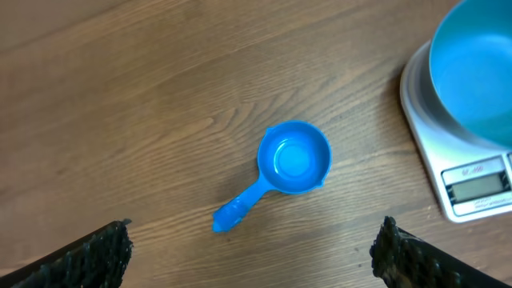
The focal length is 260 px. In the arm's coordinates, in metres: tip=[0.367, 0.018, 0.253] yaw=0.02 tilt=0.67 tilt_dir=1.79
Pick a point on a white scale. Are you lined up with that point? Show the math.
White scale: pixel (468, 163)
Spot straight below the gripper: (285, 207)
Gap right in the picture ≈ 0.214 m
Gap up in the picture ≈ 0.053 m
Picture right, in the arm's axes = (cos(yaw), sin(yaw)) = (cos(0.02), sin(0.02)) = (1.000, 0.020)
Picture up, in the arm's axes = (-sin(yaw), cos(yaw)) = (-0.020, 1.000)
Move = gap right × picture right + gap up × picture up = 0.214 × (1.000, 0.020) + 0.053 × (-0.020, 1.000) = (0.213, 0.057) m
Goal = tip + move = (0.367, 0.018) + (0.213, 0.057) = (0.580, 0.075) m
Distance to move = √(0.213² + 0.057²) = 0.220 m
Lined up (within 0.02 m)? 0.220 ≥ 0.02, so no
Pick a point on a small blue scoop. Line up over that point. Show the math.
Small blue scoop: pixel (294, 152)
Spot straight below the gripper: (285, 207)
Gap right in the picture ≈ 0.012 m
Gap up in the picture ≈ 0.073 m
Picture right, in the arm's axes = (cos(yaw), sin(yaw)) = (cos(0.02), sin(0.02)) = (1.000, 0.020)
Picture up, in the arm's axes = (-sin(yaw), cos(yaw)) = (-0.020, 1.000)
Move = gap right × picture right + gap up × picture up = 0.012 × (1.000, 0.020) + 0.073 × (-0.020, 1.000) = (0.011, 0.073) m
Goal = tip + move = (0.367, 0.018) + (0.011, 0.073) = (0.378, 0.091) m
Distance to move = √(0.011² + 0.073²) = 0.074 m
Lined up before moving (within 0.02 m)? 0.074 ≥ 0.02, so no
